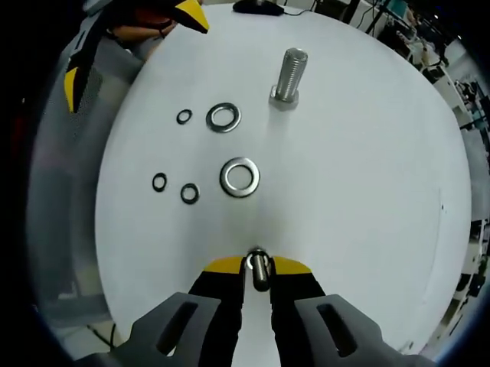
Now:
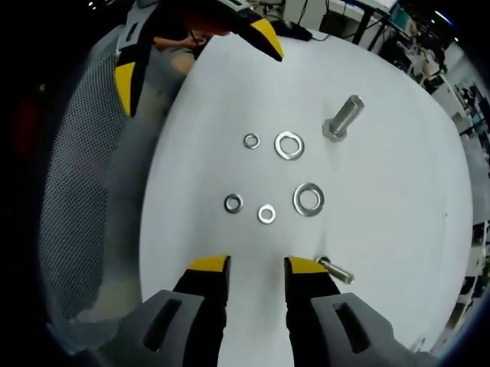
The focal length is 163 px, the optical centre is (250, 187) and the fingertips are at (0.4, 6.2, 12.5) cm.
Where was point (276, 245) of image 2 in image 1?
[201, 227]
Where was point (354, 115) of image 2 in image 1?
[298, 72]
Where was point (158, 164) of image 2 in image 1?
[109, 150]
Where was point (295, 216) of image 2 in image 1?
[223, 196]
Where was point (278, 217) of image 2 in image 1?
[202, 197]
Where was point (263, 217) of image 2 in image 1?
[186, 197]
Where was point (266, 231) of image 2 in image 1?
[189, 211]
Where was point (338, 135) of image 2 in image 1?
[287, 102]
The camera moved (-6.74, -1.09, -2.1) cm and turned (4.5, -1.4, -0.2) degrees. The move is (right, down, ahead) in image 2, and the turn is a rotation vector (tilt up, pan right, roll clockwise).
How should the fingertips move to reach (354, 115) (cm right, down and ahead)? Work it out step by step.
In image 1: (298, 72)
Lens distortion: too large to triangulate
Estimated depth ≈ 13.2 cm
Right of the camera ≈ 10.7 cm
Down from the camera ≈ -7.5 cm
Offset = (right, down, depth) − fingertips = (10.7, -7.5, 13.2) − (0.4, 6.2, 12.5) = (10.3, -13.7, 0.7) cm
Between the fingers? no
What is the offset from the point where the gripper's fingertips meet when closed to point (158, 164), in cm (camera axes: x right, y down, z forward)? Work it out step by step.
In image 1: (109, 150)
Lens distortion: too large to triangulate
Estimated depth ≈ 17.7 cm
Right of the camera ≈ -11.4 cm
Down from the camera ≈ -2.8 cm
Offset = (right, down, depth) − fingertips = (-11.4, -2.8, 17.7) − (0.4, 6.2, 12.5) = (-11.8, -9.0, 5.2) cm
Between the fingers? no
